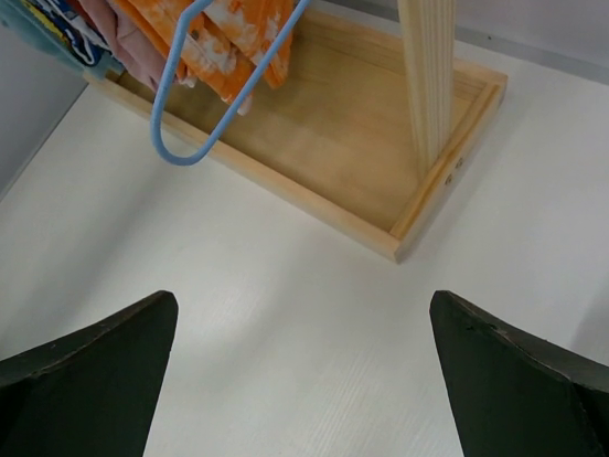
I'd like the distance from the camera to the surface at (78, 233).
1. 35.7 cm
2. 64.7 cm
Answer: 2
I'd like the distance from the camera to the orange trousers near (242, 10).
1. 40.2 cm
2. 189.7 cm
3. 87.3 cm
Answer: 1
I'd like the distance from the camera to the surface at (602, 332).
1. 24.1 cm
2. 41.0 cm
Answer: 2
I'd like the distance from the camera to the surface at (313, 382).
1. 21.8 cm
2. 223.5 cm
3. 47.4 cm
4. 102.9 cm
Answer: 3
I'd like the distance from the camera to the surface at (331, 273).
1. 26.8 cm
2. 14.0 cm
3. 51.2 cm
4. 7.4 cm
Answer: 3
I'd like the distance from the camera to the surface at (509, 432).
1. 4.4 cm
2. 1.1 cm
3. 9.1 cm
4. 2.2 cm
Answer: 3
